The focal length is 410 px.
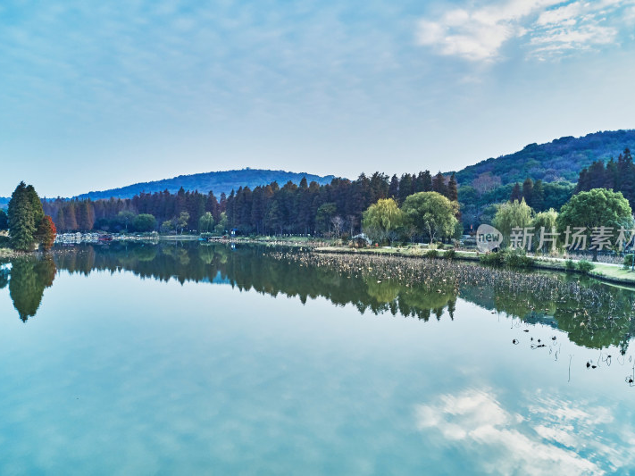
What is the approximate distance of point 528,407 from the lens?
27.3 ft

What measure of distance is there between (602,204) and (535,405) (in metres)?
29.7

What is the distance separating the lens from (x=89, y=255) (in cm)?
4622

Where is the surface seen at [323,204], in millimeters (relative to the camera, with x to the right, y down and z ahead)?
(1066, -5634, 70376)

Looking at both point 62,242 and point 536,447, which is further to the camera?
point 62,242

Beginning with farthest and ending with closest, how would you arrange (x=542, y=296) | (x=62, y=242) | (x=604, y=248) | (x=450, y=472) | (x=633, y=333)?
(x=62, y=242), (x=604, y=248), (x=542, y=296), (x=633, y=333), (x=450, y=472)

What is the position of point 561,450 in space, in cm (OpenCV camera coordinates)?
(401, 350, 679)

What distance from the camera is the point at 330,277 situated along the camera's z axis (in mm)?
28110

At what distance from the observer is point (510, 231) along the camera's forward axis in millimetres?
39708

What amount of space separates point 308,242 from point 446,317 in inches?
2106

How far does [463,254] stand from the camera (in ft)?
128

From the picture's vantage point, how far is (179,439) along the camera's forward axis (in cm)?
702

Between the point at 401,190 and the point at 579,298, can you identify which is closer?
the point at 579,298

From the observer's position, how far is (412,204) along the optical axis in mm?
51294

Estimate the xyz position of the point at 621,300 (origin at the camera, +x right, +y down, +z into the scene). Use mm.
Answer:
(14058, 2895, 19125)

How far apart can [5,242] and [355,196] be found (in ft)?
153

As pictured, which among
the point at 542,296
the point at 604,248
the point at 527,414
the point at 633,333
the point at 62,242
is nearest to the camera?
the point at 527,414

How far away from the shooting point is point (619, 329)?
1422cm

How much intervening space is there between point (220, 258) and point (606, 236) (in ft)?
114

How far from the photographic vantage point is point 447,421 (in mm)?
7729

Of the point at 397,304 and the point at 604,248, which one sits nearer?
the point at 397,304

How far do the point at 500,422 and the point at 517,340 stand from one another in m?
6.15

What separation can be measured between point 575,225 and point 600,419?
2957cm
